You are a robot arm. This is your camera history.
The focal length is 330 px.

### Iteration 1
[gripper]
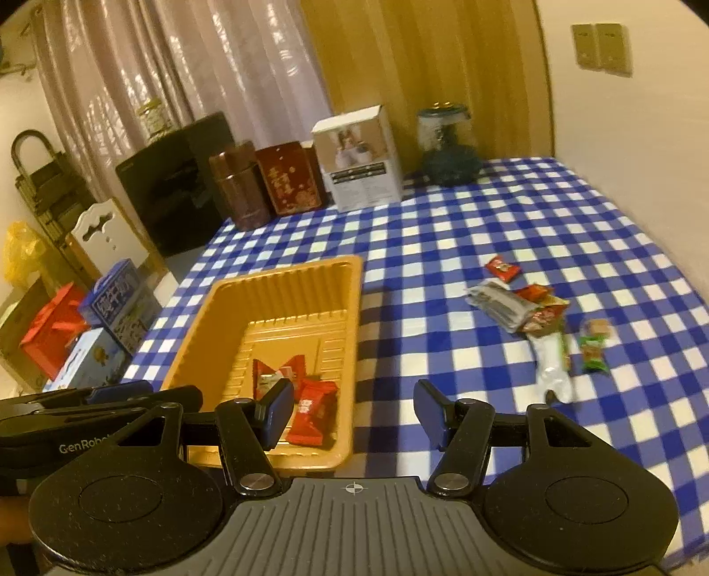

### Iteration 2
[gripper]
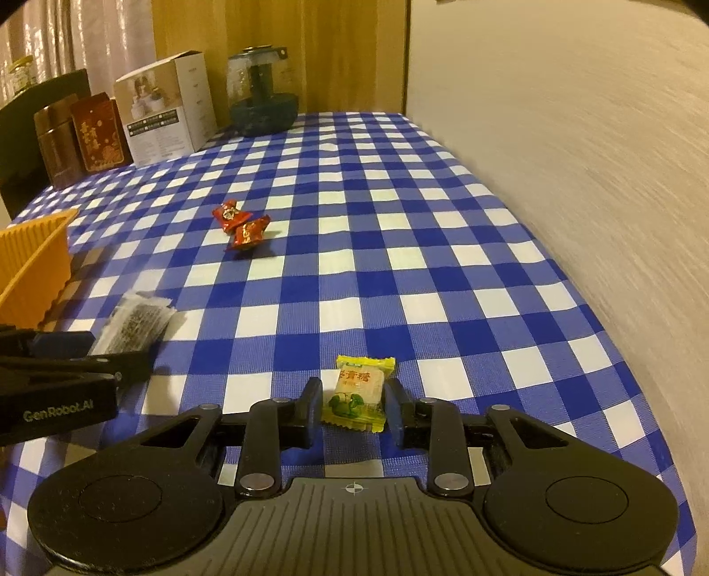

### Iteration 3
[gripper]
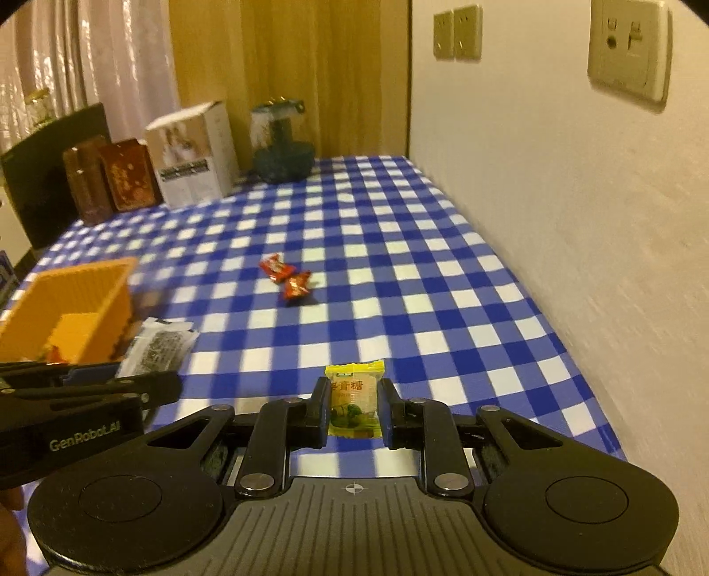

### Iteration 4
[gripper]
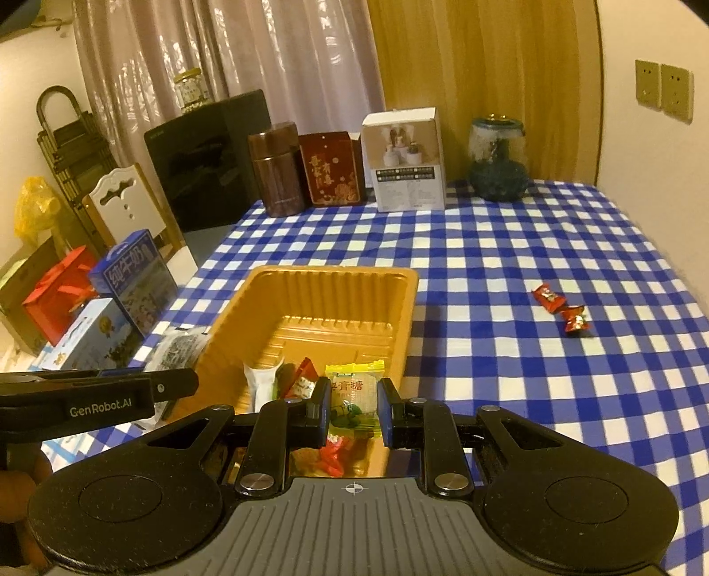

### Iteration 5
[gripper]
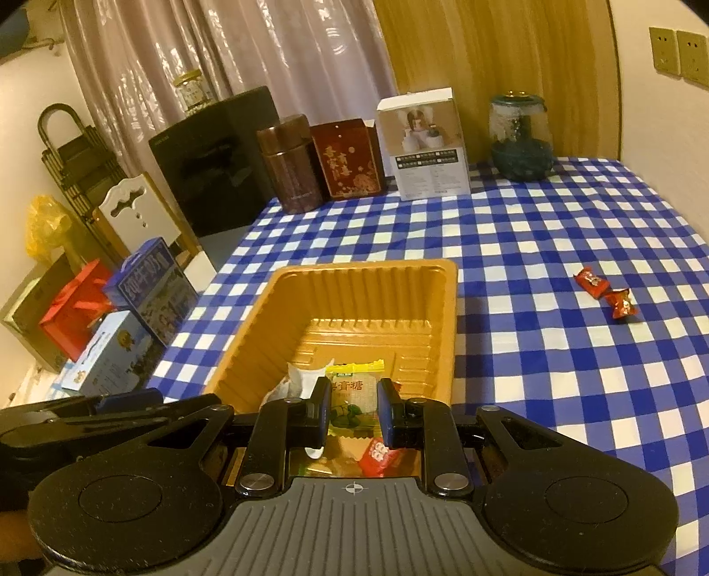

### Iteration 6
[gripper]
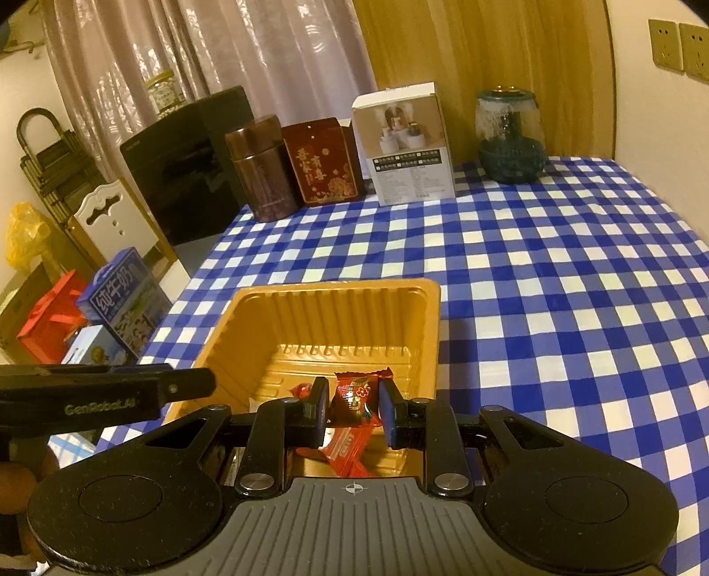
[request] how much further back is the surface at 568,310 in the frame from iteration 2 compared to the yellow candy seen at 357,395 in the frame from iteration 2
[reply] 6.8 centimetres
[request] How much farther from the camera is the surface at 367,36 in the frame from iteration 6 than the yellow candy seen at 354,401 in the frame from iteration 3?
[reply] 31.4 centimetres
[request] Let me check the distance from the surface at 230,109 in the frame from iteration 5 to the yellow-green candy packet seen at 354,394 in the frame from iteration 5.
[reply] 83.6 centimetres
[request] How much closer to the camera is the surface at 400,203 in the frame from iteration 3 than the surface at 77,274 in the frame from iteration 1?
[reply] 98.9 centimetres
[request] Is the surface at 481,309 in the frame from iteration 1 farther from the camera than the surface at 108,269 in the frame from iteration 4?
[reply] no
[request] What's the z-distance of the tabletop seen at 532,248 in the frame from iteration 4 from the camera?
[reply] 46.7 centimetres
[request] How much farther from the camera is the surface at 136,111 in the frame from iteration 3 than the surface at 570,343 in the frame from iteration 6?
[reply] 86.6 centimetres
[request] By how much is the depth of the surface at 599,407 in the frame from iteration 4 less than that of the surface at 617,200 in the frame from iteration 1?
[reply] 18.9 centimetres
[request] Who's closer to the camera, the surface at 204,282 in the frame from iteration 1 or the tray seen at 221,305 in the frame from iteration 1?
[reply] the tray seen at 221,305 in the frame from iteration 1
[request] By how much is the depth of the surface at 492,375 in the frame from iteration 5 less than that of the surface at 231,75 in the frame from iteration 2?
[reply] 14.5 centimetres
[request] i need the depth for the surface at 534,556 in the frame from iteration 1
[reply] 3.5 centimetres
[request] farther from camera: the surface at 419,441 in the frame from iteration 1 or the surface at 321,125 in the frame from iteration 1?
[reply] the surface at 321,125 in the frame from iteration 1
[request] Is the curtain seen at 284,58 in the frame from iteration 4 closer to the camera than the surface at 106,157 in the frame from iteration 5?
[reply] yes
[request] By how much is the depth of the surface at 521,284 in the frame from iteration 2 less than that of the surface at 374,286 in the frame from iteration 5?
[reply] 13.6 centimetres
